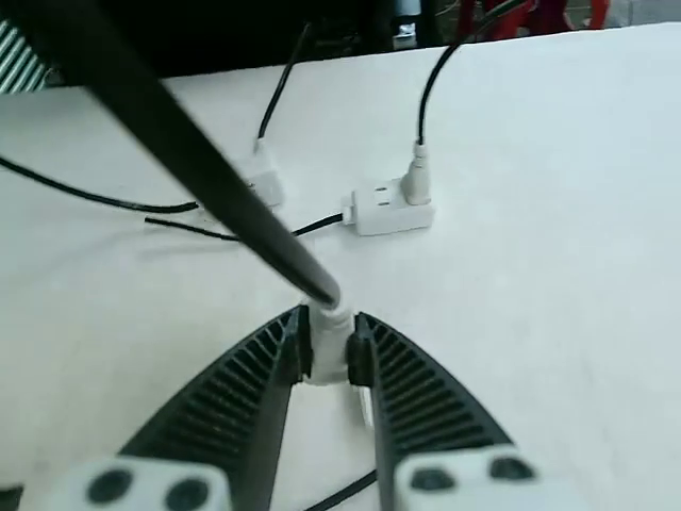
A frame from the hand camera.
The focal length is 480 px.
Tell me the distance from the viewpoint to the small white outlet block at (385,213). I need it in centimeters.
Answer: 29.0 cm
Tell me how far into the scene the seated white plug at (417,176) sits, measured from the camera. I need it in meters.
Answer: 0.275 m
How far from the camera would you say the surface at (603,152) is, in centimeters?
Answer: 31.3 cm
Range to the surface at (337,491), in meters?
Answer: 0.231 m
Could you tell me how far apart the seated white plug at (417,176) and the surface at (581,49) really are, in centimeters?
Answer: 20.1 cm
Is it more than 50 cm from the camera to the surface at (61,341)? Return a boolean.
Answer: false
